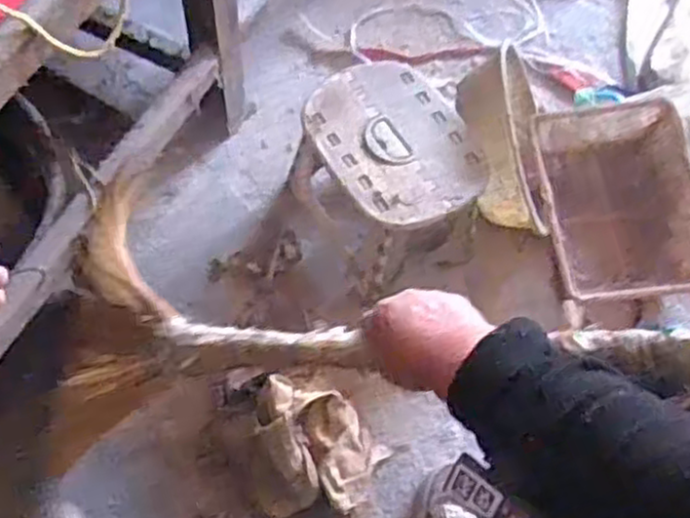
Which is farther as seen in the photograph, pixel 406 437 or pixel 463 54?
pixel 463 54

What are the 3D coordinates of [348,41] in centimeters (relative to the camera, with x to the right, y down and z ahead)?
(0.3, -40.8, 144.2)

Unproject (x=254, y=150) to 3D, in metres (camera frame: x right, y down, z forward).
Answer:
(-0.152, -0.178, 1.253)

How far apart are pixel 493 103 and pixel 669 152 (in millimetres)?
382

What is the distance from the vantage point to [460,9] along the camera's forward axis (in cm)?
155.6

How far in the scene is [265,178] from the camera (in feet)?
4.002

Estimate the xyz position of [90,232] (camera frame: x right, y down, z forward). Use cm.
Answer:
(-32.4, -3.2, 94.1)

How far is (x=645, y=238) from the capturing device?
1.215 metres

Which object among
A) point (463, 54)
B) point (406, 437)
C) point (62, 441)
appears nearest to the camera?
point (62, 441)

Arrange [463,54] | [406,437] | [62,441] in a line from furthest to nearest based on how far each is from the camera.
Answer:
[463,54] → [406,437] → [62,441]

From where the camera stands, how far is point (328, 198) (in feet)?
3.723

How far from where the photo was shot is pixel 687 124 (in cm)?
124.3

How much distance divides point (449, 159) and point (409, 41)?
1.761ft

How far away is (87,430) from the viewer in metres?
0.908

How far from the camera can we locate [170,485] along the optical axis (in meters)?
0.937

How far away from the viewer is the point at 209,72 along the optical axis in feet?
3.541

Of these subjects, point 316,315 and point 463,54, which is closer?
point 316,315

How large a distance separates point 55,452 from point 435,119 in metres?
0.664

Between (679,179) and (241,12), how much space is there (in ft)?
2.420

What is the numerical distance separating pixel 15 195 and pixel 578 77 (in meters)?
1.034

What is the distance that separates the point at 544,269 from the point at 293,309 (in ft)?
1.310

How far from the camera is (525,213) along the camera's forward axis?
107.5 cm

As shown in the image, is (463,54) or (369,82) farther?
(463,54)
